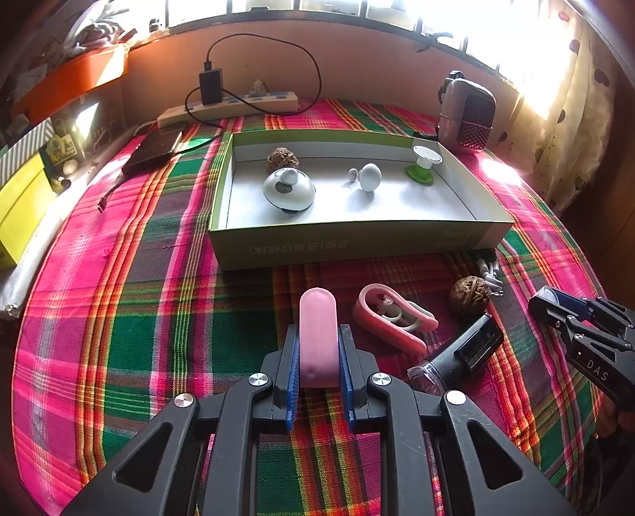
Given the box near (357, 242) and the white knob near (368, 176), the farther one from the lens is the white knob.
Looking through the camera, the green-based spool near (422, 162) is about 224 mm away.
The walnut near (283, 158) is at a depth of 195 mm.
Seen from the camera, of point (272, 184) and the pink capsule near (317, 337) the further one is point (272, 184).
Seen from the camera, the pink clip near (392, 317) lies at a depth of 126 mm.
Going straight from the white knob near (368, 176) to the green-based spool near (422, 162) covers 78 mm.
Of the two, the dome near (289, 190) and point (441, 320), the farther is the dome near (289, 190).
